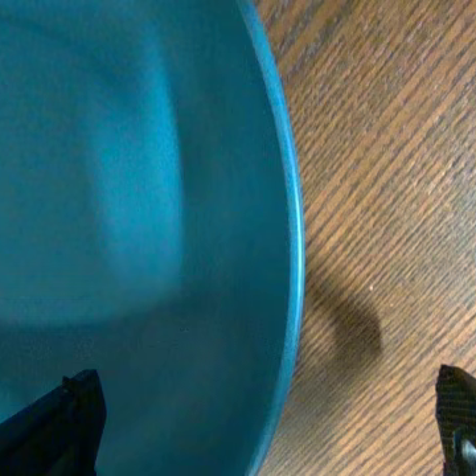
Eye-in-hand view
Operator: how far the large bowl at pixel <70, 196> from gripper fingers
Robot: 8.1cm
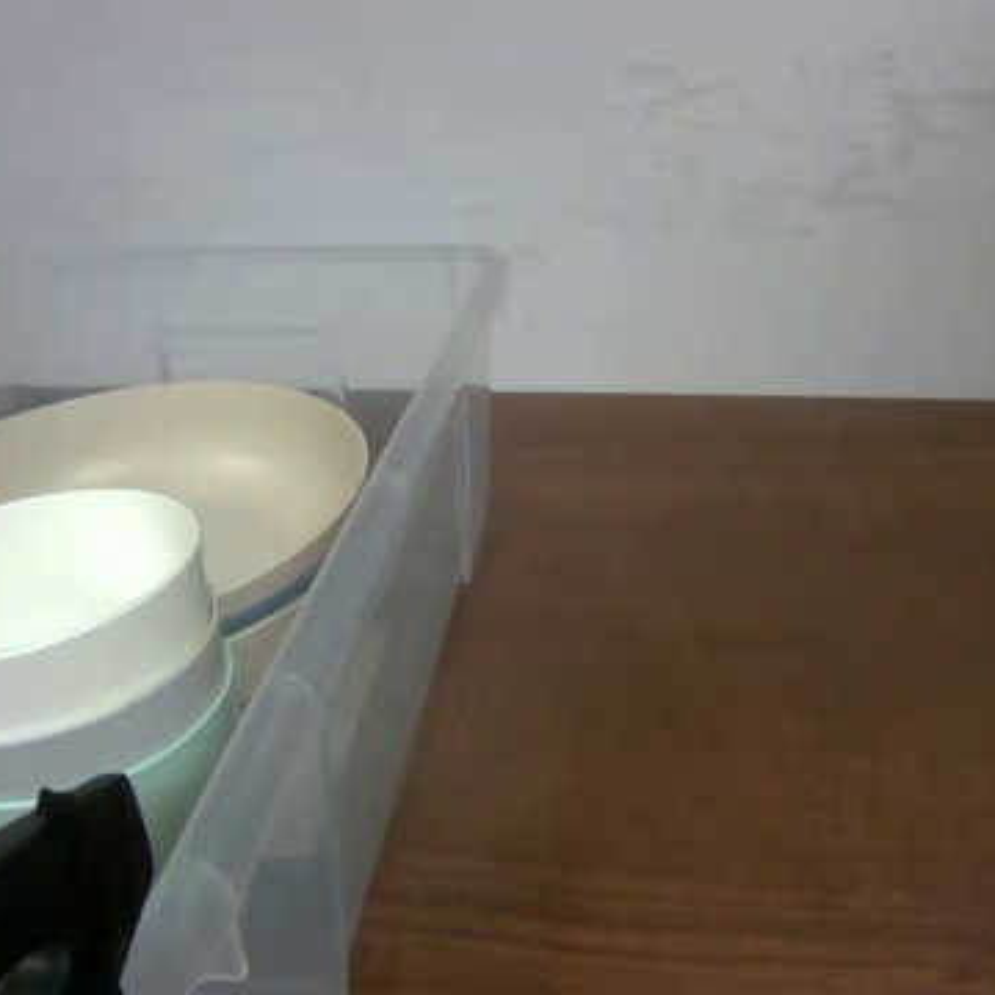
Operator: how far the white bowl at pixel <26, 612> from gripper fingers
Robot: 23.4cm
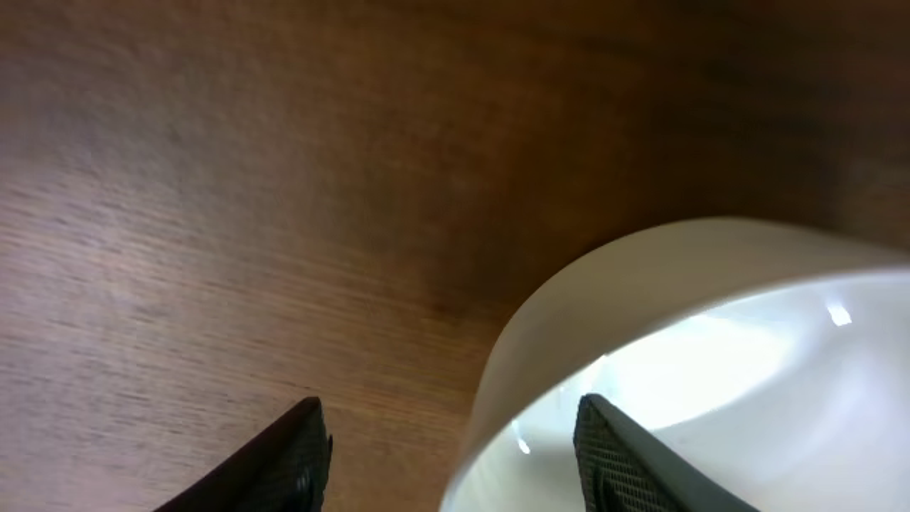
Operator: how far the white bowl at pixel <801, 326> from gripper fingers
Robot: 9.0cm
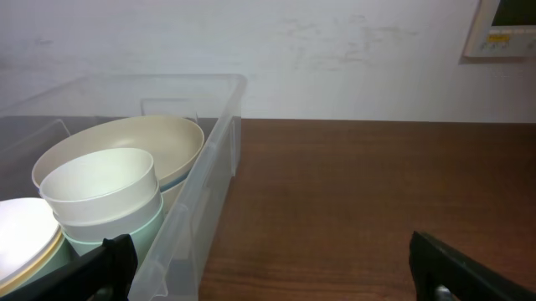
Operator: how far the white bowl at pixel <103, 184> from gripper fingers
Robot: 23.5cm
